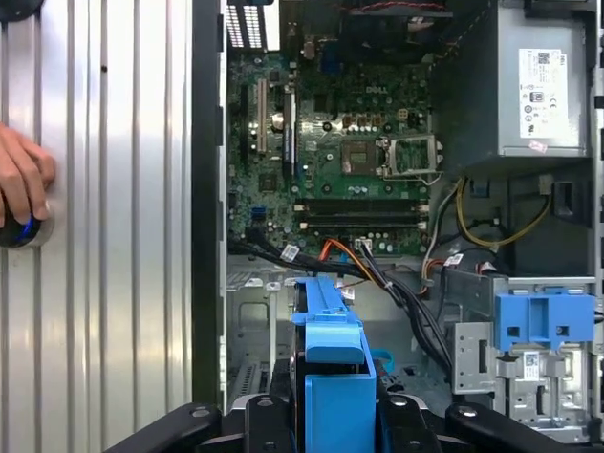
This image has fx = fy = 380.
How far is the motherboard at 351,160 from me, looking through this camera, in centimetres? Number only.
46.0

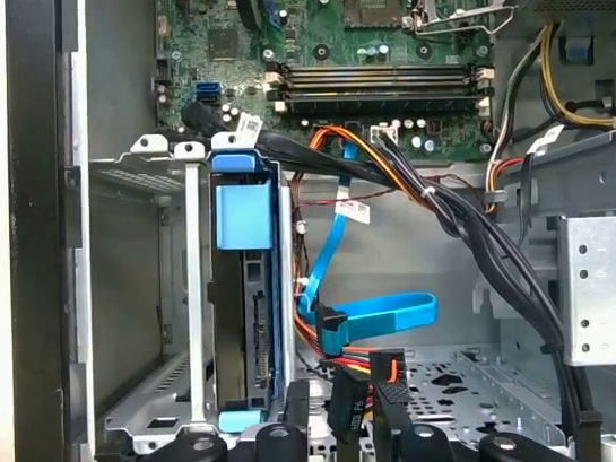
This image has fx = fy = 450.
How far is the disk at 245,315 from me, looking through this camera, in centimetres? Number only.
18.9

